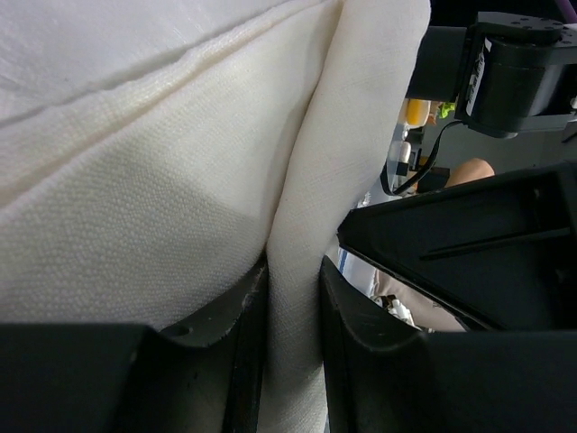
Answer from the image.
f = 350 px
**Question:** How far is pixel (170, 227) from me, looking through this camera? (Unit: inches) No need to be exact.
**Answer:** Pixel (170, 227) sits about 4 in away.

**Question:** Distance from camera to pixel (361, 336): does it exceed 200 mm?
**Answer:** no

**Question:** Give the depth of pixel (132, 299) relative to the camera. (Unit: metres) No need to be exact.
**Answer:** I'd say 0.08 m.

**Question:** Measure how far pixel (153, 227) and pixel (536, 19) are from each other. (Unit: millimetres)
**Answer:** roughly 335 mm

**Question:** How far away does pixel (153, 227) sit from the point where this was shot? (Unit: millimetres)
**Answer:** Around 89 mm.

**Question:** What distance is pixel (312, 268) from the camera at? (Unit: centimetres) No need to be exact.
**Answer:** Roughly 13 cm.

